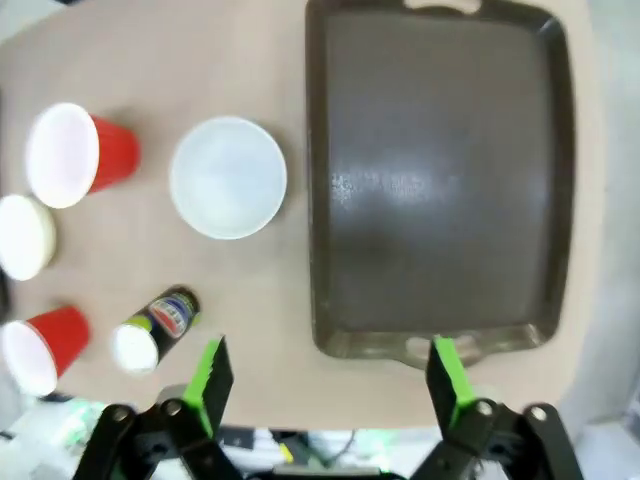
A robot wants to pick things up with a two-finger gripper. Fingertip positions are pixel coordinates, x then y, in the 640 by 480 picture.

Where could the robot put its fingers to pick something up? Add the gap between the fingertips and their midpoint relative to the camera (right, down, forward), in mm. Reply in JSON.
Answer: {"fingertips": [[125, 307], [173, 363]], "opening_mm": 73, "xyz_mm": [-171, 89, 326]}

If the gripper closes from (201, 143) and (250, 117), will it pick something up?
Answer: No

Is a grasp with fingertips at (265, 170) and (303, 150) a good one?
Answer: Yes

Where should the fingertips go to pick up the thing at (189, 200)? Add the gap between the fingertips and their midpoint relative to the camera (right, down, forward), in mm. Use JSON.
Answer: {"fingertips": [[231, 111], [232, 146]], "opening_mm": 36, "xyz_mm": [-89, -119, 344]}

